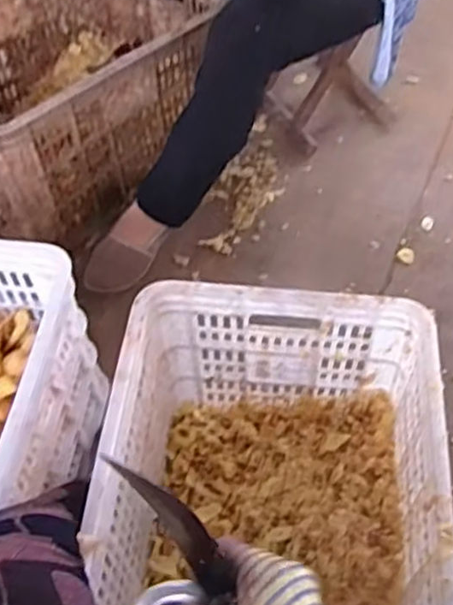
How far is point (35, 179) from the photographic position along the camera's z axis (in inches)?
43.89

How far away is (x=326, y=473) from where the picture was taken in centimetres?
86.1

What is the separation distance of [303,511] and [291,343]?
0.22 meters

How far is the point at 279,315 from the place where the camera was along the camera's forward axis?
2.701 feet

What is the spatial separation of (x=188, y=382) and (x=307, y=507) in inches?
10.21

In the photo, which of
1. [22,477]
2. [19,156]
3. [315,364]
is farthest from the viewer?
[19,156]

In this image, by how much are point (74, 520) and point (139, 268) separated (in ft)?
1.99

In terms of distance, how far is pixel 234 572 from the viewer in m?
0.36

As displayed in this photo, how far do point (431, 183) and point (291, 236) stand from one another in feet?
1.04

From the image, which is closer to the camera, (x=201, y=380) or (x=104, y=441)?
(x=104, y=441)

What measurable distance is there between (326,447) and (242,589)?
0.57 m

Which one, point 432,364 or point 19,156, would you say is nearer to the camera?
point 432,364

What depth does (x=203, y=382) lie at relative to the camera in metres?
0.96

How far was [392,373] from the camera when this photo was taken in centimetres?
88.5

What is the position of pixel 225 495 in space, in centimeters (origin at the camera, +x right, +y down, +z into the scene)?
(-0.2, 26.6, 90.1)

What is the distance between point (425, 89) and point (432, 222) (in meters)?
0.41

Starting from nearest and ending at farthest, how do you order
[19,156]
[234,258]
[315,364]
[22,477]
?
[22,477] < [315,364] < [19,156] < [234,258]

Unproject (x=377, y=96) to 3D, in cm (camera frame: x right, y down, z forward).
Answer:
(33.2, -44.5, 149.5)

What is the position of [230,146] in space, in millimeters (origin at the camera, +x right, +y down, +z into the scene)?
(10, -249, 1133)

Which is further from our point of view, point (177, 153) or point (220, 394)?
point (177, 153)

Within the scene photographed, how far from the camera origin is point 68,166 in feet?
3.81

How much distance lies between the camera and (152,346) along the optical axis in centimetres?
83.4

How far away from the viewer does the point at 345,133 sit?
142.0 cm
